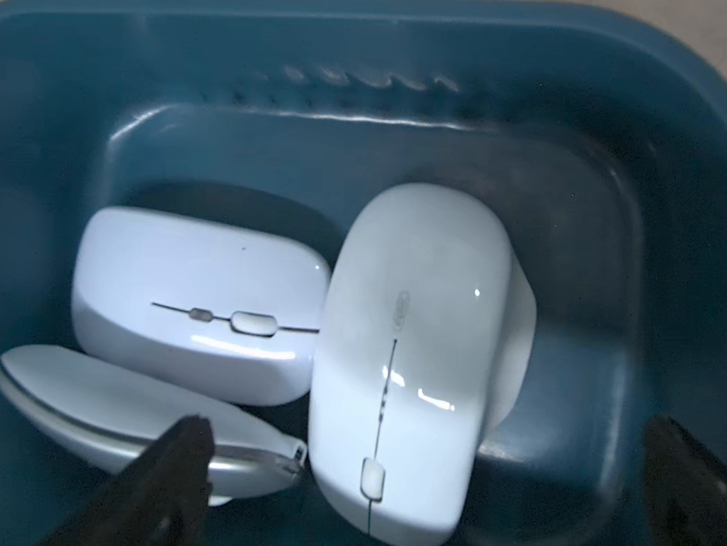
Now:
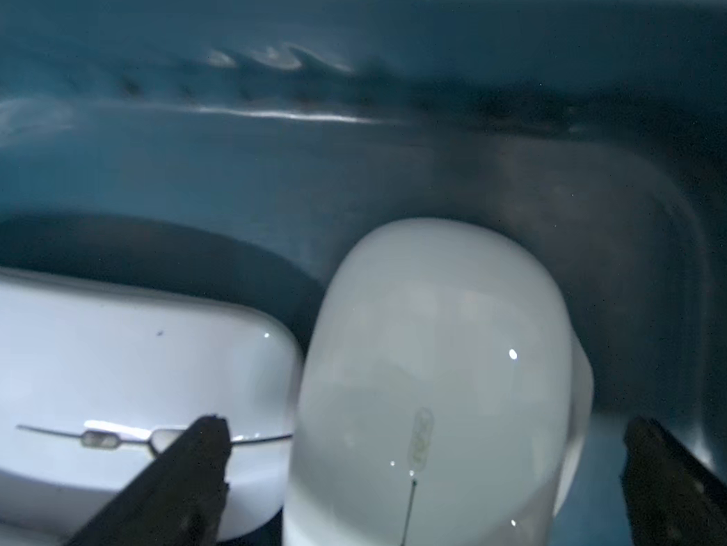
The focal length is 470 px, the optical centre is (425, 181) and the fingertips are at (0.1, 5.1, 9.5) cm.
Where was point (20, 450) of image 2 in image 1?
[149, 321]
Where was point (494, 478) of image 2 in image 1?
[449, 342]
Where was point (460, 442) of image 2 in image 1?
[427, 319]
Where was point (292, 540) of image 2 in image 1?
[316, 387]
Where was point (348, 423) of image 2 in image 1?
[355, 304]
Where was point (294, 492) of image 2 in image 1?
[319, 355]
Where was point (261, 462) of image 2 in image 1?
[300, 345]
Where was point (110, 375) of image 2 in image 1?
[211, 273]
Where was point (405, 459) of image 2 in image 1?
[390, 328]
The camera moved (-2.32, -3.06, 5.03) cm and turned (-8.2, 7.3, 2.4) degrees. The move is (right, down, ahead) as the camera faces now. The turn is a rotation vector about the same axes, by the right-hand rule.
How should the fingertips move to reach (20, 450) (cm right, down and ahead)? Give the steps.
In image 1: (149, 321)
Lens distortion: small
Without the rotation = (149, 321) rotated by (8.2, -7.3, -2.4) degrees = (79, 272)
Shift in y = 272 - 450 = -178 px
Pixels from centre = 272 - 181 = 91 px
Depth = (focal length * move down - pixels from centre * move ahead) / shift = (470 * (-3.06) - 91 * 5.03) / (-178) = (-1438.2 - 457.73) / (-178) = -1895.93 / (-178) = 10.7 cm
Right of the camera: about -9.3 cm
Down from the camera: about 5.7 cm
From the fingertips = (right, down, depth) - fingertips = (-9.3, 5.7, 10.7) - (0.1, 5.1, 9.5) = (-9.4, 0.6, 1.2) cm
Is that point where the fingertips would close? no
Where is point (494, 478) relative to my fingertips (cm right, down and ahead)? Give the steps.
In image 1: (449, 342)
Lens distortion: small
Without the rotation = (449, 342) rotated by (8.2, -7.3, -2.4) degrees = (394, 270)
Shift in y = 270 - 478 = -208 px
Pixels from centre = 270 - 181 = 89 px
Depth = (focal length * move down - pixels from centre * move ahead) / shift = (470 * (-3.06) - 89 * 5.03) / (-208) = (-1438.2 - 447.67) / (-208) = -1885.87 / (-208) = 9.1 cm
Right of the camera: about 1.3 cm
Down from the camera: about 5.3 cm
From the fingertips = (right, down, depth) - fingertips = (1.3, 5.3, 9.1) - (0.1, 5.1, 9.5) = (1.2, 0.2, -0.4) cm
Is that point where the fingertips would close? yes
